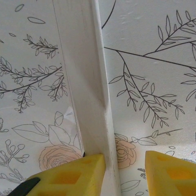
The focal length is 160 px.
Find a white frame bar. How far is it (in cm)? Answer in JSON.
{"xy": [84, 81], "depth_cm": 8.7}
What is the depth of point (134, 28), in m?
0.078
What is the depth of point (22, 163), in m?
0.120
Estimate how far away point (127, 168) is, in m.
0.111
